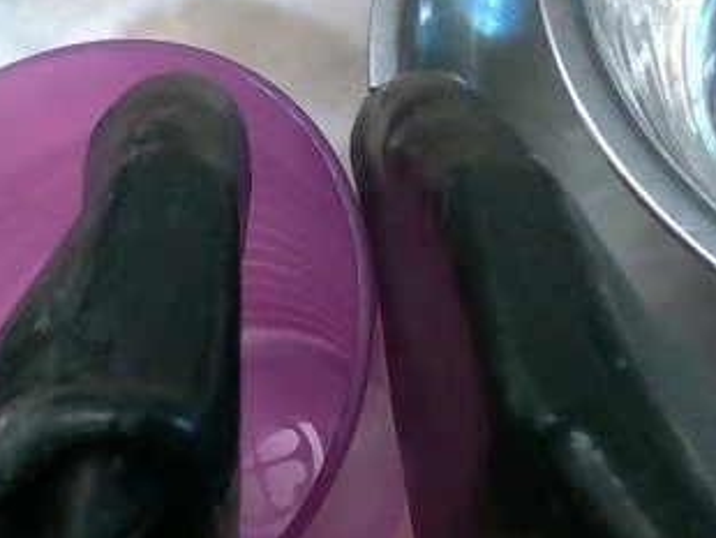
At what distance from the camera does point <192, 38> appear? (Unit: inches) Leave out the unit.
Answer:
8.6
depth of point <694, 162>
(Unit: inches) Leave out the unit.
Answer:
6.5
Is point <467, 100> or is point <234, 488> the farther one from the camera?
Answer:
point <467, 100>
So how far away from us is point <481, 61> in this picture? (Unit: inches) Leave out the unit.
Answer:
6.9
Could you estimate how far point <1, 79> is from the camera? (Unit: inches) Leave out the unit.
Answer:
5.4
Could you estimate how far point <8, 347> is from the camera? (Unit: inches) Leave out the unit.
Answer:
2.6
